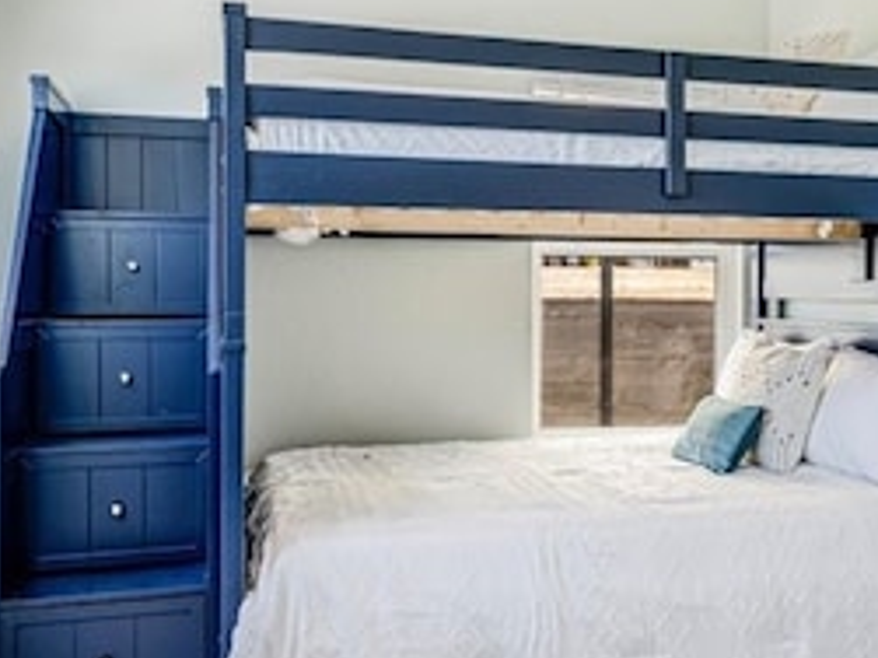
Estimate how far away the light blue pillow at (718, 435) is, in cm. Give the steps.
Edge pixels: (731, 399), (705, 470)
Physical size ~ 22.4 cm
Apparent size = sqrt((731 - 705)**2 + (470 - 399)**2) = 76 px
Focal length ~ 1020 px
Distance from the camera = focal length * physical size / apparent size = 1020 * 22.4 / 76 = 300.6 cm
